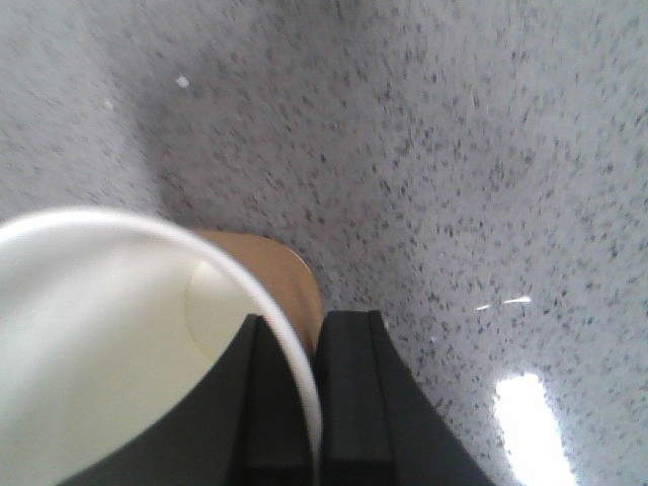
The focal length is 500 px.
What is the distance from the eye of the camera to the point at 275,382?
83 mm

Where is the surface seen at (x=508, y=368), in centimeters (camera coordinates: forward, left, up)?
(19.9, -7.8, -5.7)

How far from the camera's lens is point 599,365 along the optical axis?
0.194m

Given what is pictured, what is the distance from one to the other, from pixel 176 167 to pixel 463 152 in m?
0.121

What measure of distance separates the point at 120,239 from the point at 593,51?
0.181m

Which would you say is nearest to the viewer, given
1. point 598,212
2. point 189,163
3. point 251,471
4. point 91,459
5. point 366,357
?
point 251,471

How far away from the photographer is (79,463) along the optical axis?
12.8 cm

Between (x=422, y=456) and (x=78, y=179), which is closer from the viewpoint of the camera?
(x=422, y=456)

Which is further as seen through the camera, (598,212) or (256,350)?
(598,212)

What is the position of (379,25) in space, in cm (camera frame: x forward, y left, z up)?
(20.5, -2.7, 8.0)

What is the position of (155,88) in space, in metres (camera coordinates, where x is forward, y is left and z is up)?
(0.221, 0.069, 0.059)

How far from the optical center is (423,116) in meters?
0.202

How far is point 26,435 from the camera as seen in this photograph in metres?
0.120

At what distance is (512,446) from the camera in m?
0.203

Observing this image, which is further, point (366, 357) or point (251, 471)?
point (366, 357)

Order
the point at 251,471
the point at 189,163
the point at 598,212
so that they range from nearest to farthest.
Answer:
the point at 251,471, the point at 598,212, the point at 189,163

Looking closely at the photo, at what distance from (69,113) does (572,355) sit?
237 millimetres

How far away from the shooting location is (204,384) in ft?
0.261

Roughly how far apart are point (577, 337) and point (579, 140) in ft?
0.249

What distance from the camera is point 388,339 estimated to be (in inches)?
3.80

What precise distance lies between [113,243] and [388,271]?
0.390ft

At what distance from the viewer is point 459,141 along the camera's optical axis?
0.658ft

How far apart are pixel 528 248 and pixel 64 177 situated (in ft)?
0.669
